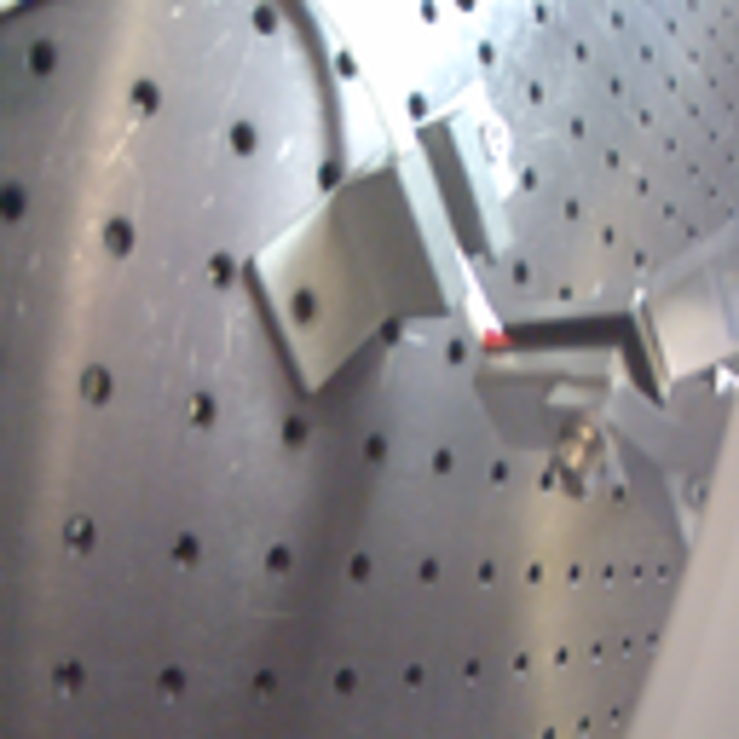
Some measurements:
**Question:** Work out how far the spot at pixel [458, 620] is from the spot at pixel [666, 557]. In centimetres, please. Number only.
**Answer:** 14.0

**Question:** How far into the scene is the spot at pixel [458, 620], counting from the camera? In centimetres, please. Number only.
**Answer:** 18.4

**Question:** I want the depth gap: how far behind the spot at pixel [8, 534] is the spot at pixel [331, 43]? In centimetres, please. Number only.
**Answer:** 4.2

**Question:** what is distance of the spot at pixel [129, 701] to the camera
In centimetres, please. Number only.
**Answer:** 12.5

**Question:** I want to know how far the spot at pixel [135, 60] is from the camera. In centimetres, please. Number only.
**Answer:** 12.2

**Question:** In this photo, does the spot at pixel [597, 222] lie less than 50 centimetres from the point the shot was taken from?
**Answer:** yes

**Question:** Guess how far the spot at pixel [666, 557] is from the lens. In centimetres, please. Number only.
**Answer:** 26.5

